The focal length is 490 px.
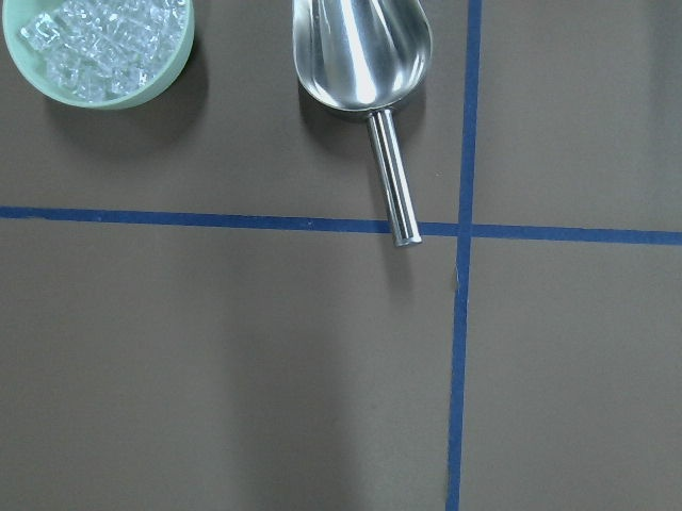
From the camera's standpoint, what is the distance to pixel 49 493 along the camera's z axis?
0.39m

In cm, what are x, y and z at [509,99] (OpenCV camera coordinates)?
(12.7, -11.7, 37.3)

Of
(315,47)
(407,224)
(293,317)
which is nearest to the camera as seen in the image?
(407,224)

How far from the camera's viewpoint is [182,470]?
385 millimetres

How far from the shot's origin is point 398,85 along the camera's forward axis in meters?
0.35

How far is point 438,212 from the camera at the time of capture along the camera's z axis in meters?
0.38

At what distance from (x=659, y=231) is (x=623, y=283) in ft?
0.15

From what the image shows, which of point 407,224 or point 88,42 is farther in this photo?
point 88,42

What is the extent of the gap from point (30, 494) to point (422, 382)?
0.33 meters

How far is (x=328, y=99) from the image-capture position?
1.133ft

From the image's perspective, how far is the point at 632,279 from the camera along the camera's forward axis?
0.36 meters

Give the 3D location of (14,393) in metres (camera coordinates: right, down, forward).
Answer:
(-0.264, 0.113, 0.395)

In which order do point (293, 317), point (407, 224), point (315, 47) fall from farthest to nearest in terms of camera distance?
point (293, 317)
point (315, 47)
point (407, 224)

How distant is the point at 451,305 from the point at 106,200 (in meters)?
0.28

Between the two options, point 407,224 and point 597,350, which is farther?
point 597,350

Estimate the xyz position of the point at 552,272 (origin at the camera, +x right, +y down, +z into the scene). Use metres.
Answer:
(0.157, 0.014, 0.369)

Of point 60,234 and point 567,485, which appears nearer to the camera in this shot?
point 567,485

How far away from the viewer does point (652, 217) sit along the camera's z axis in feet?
1.20

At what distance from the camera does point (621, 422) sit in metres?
0.36

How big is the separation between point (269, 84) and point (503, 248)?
0.22 m

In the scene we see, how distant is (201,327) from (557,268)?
276mm

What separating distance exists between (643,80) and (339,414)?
1.115 ft

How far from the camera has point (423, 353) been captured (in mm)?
374
